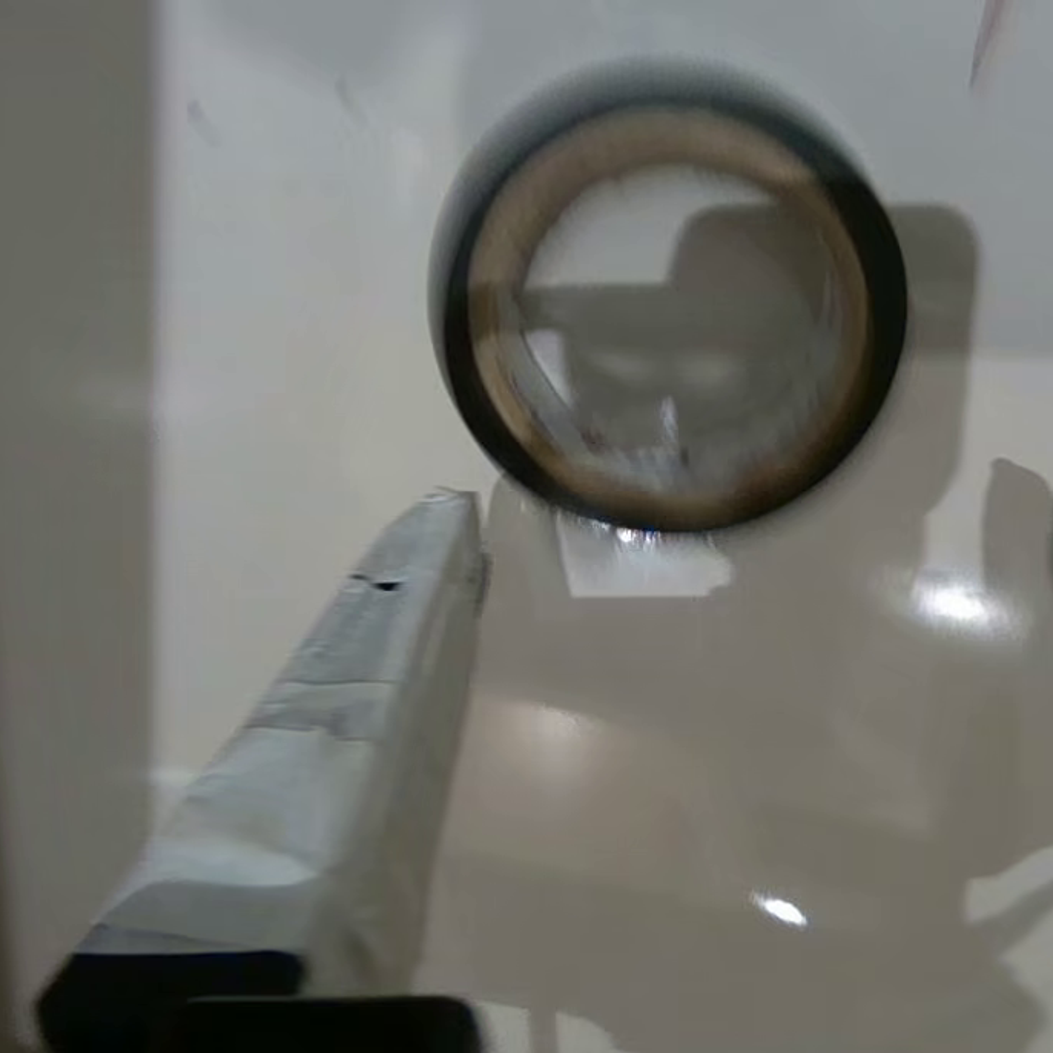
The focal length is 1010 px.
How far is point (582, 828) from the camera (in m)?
0.207
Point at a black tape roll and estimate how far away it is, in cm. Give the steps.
Pixel: (634, 120)
Opposite edges: (432, 287), (905, 314)
Span in the image = √((905 − 432)² + (314 − 287)²) = 474 px
Actual span ≈ 6.8 cm
Distance = focal length × actual span ÷ span in the image = 1010 × 6.8 ÷ 474 = 14.5 cm
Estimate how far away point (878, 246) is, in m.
0.141
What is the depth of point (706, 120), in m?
0.140
